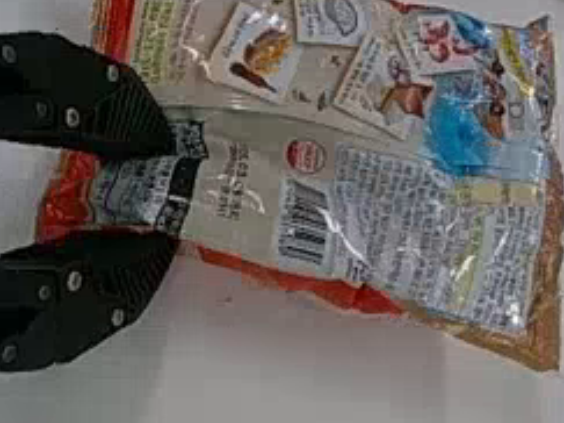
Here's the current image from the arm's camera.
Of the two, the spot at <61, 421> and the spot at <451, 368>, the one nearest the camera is the spot at <61, 421>.
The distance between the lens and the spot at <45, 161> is eight inches.
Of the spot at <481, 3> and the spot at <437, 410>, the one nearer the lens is the spot at <437, 410>.
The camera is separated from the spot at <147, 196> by seven inches.
